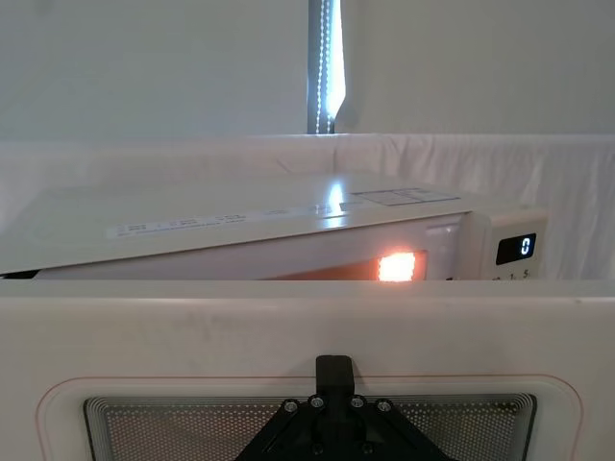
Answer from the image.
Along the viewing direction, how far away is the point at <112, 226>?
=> Around 0.266 m.
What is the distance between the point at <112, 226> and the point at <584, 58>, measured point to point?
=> Around 1.211 m.
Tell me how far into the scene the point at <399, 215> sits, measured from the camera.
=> Around 0.303 m.
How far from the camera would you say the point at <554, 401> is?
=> Around 0.179 m.
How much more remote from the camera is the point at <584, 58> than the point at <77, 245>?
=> Around 0.767 m.
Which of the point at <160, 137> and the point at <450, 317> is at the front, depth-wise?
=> The point at <450, 317>.
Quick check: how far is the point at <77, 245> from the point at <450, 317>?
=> Around 0.210 m.
